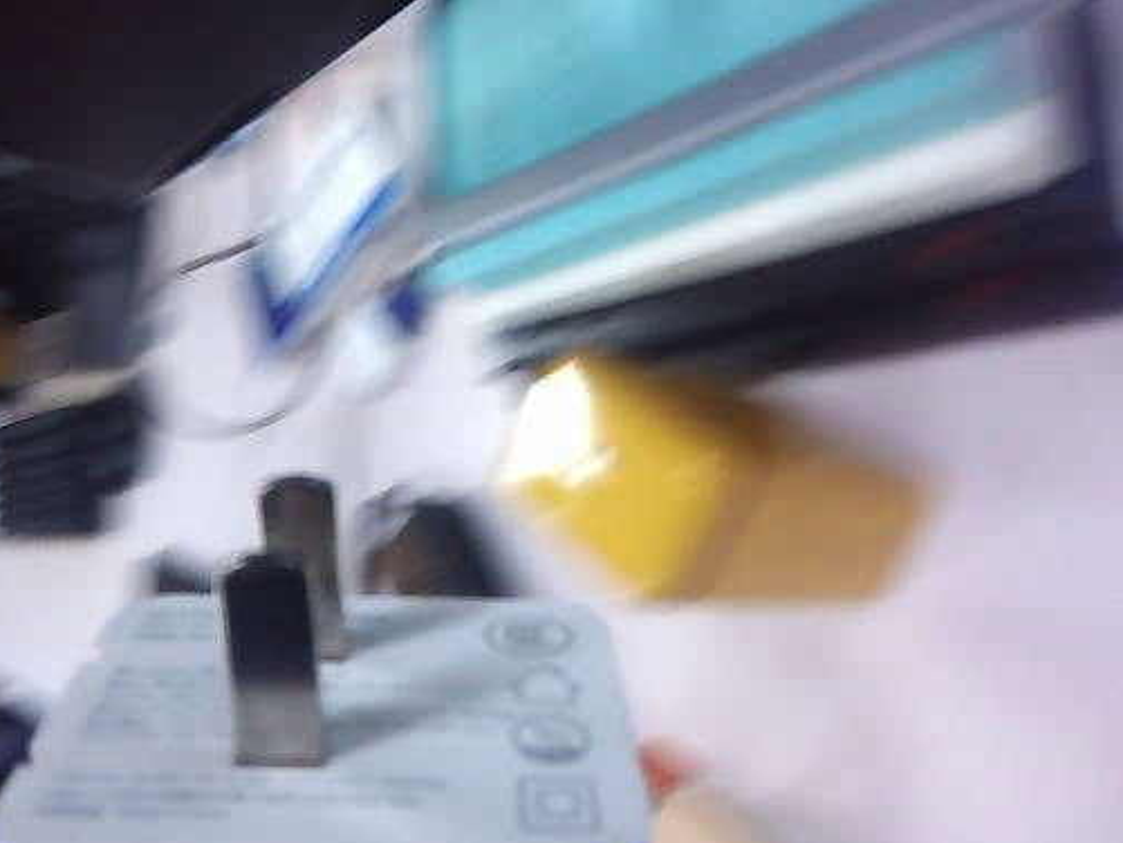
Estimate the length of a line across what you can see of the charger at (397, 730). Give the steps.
Actual size ≈ 4.6 cm
Edge pixels: (43, 730), (630, 730)
Apparent size = 630 - 43 = 587 px
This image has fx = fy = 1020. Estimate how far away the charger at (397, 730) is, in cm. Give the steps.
Depth = focal length * actual size / apparent size = 1020 * 4.6 / 587 = 8.0 cm
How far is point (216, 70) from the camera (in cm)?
39.5
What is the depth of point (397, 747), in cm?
7.9
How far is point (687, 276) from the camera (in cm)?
40.8
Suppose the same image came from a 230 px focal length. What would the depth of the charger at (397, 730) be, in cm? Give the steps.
Depth = focal length * actual size / apparent size = 230 * 4.6 / 587 = 1.8 cm
